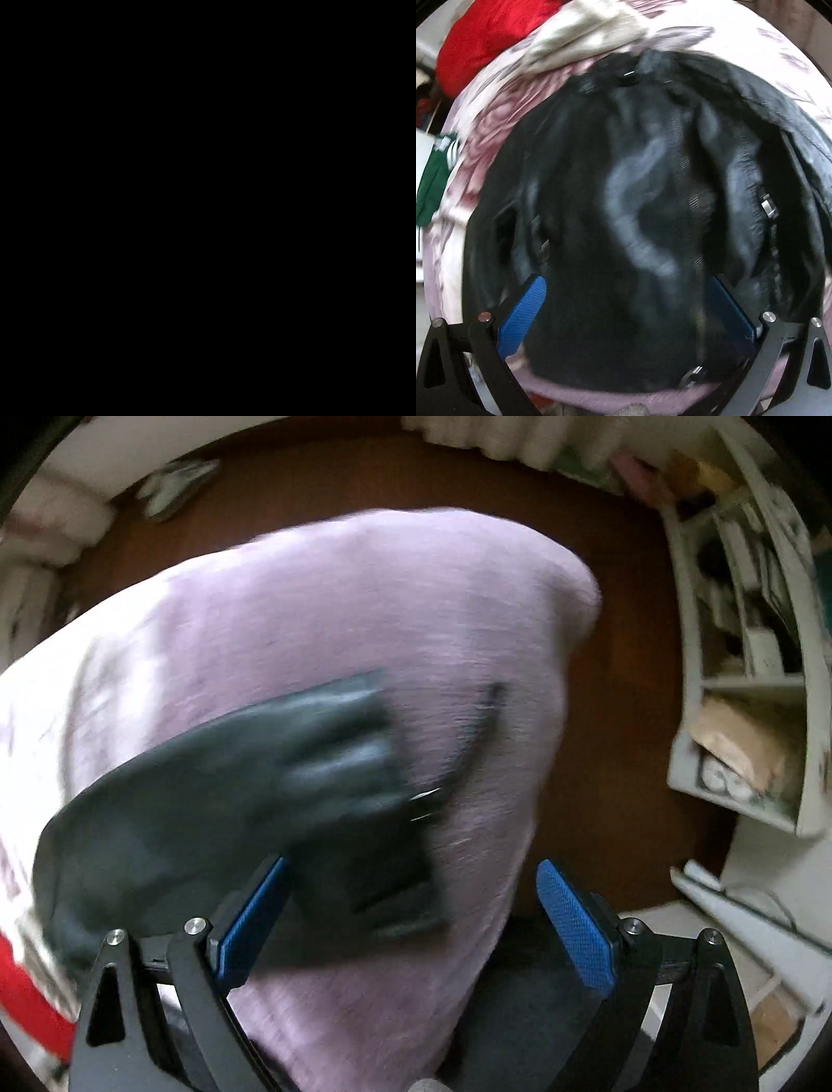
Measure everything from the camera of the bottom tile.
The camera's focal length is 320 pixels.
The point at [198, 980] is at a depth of 0.048 metres.
